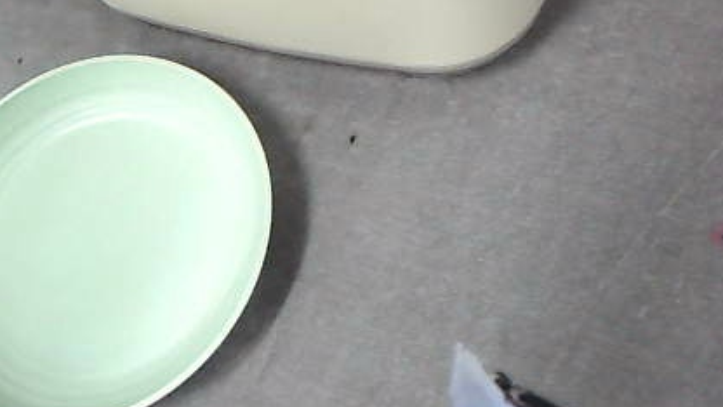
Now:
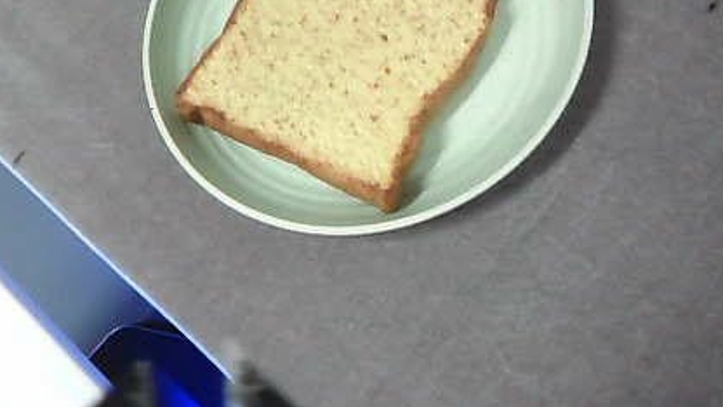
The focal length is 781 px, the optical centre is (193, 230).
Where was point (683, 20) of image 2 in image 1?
[333, 156]
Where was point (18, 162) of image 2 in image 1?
out of view
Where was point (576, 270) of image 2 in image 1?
[309, 396]
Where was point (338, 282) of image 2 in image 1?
out of view
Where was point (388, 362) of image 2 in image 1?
out of view
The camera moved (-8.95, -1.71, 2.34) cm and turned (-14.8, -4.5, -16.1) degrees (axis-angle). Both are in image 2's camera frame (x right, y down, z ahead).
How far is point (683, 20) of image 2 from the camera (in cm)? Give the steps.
Match in image 1: (333, 156)
Lens distortion: small
Without the rotation = (333, 156) rotated by (14.8, 4.5, 16.1) degrees = (452, -3)
Shift in x = 452 - 683 = -231 px
Pixels from centre = 452 - 193 = 259 px
Depth = (focal length · move right - pixels from centre · move ahead) / shift = (781 · (-8.95) - 259 · 2.34) / (-231) = (-6989.95 - 606.06) / (-231) = -7596.01 / (-231) = 32.9 cm
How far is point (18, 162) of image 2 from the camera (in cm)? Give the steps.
Match in image 1: out of view, so can't triangulate
Depth by eye ≈ 42.3 cm
